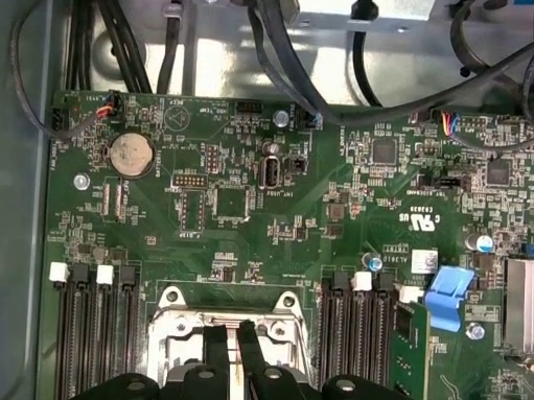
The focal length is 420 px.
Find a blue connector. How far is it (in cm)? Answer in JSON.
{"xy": [446, 291], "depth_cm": 19.8}
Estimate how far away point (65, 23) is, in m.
0.213
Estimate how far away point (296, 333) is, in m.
0.195
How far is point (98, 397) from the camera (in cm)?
9.6
